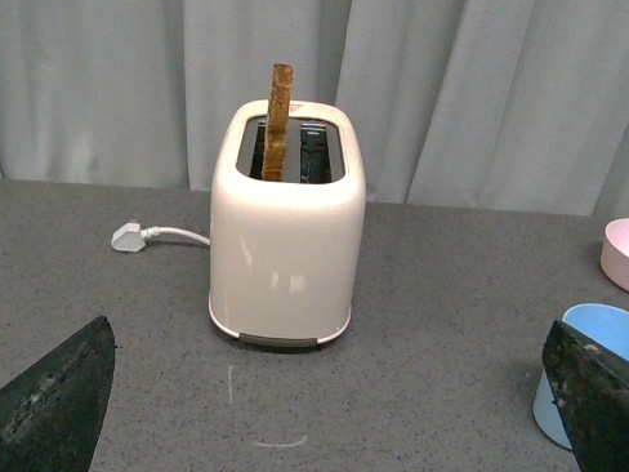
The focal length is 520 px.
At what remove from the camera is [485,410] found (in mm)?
443

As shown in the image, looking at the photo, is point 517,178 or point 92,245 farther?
point 517,178

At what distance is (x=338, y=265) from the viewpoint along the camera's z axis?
0.428m

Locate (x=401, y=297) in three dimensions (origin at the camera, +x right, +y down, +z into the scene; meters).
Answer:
(0.093, 0.066, 0.562)

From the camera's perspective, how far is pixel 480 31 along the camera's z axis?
1.969 feet

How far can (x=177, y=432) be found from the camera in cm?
39.0

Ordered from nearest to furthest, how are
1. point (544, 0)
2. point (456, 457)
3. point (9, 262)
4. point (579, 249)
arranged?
point (456, 457) < point (9, 262) < point (544, 0) < point (579, 249)

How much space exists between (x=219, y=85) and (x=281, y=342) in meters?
0.347

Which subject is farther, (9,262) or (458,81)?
(458,81)

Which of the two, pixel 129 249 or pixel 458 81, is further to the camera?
pixel 458 81

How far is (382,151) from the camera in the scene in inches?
27.44

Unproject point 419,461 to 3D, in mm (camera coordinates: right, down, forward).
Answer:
(80, 171, 395)

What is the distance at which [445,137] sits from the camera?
675 millimetres

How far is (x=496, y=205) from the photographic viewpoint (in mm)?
745

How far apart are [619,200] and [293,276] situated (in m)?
0.558

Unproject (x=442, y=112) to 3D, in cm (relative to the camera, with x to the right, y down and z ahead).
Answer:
(15.8, -15.2, 65.1)

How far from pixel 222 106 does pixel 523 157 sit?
404mm

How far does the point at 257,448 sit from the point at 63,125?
51.6 centimetres

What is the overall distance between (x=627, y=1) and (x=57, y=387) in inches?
27.80

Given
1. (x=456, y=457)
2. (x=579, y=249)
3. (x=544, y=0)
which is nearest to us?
(x=456, y=457)

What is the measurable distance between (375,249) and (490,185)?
0.687 ft

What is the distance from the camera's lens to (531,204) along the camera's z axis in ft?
2.438

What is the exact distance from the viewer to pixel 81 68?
24.79 inches
